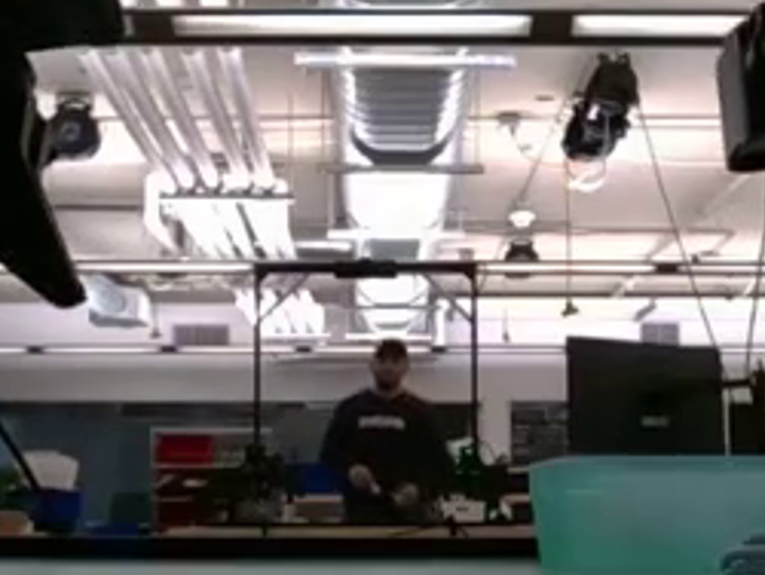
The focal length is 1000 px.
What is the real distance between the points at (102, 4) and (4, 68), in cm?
5.3
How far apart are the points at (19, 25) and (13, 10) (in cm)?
1.5
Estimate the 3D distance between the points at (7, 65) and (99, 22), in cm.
4.1
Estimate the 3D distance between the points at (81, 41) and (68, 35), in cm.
0.9
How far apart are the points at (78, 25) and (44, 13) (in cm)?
2.0
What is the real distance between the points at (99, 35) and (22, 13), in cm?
4.1
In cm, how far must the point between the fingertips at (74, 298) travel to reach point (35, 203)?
4.0
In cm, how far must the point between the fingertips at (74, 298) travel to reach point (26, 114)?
7.0
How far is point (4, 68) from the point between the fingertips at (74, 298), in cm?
9.9
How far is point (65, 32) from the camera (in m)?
0.398
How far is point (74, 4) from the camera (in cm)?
37.4
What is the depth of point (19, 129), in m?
0.359
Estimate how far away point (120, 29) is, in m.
0.402
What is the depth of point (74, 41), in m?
0.410
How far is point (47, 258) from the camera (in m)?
0.375
